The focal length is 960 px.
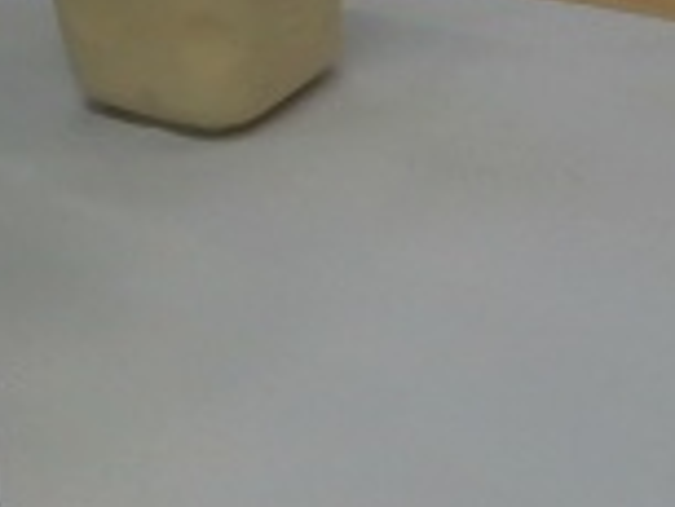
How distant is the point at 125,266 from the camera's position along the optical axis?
10.72 inches

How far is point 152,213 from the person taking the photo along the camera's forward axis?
11.68 inches

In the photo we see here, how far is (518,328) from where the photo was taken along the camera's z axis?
242 mm

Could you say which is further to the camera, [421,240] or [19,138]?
[19,138]

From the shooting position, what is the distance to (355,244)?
277 mm

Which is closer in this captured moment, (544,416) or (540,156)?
(544,416)

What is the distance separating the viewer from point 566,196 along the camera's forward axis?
294mm

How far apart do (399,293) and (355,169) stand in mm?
70

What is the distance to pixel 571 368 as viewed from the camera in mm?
228

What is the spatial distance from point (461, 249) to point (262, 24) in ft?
0.34

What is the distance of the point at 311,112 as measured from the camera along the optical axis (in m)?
0.35

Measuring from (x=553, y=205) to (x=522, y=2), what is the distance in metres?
0.17

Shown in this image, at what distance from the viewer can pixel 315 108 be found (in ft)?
1.16

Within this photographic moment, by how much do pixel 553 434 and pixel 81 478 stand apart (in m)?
0.10

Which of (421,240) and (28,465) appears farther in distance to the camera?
(421,240)

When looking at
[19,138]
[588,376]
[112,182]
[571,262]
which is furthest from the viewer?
[19,138]

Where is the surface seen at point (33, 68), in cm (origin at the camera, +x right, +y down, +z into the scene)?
(-12.6, -7.6, 39.9)

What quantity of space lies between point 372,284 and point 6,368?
3.85 inches

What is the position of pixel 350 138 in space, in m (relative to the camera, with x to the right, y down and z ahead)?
(0.004, -0.038, 0.332)

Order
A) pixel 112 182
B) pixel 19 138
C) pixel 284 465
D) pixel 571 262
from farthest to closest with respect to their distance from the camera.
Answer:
1. pixel 19 138
2. pixel 112 182
3. pixel 571 262
4. pixel 284 465

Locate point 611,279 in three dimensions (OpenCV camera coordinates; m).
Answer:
(0.072, 0.008, 0.257)

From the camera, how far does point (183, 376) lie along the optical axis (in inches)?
9.07

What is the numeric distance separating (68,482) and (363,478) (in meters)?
0.06
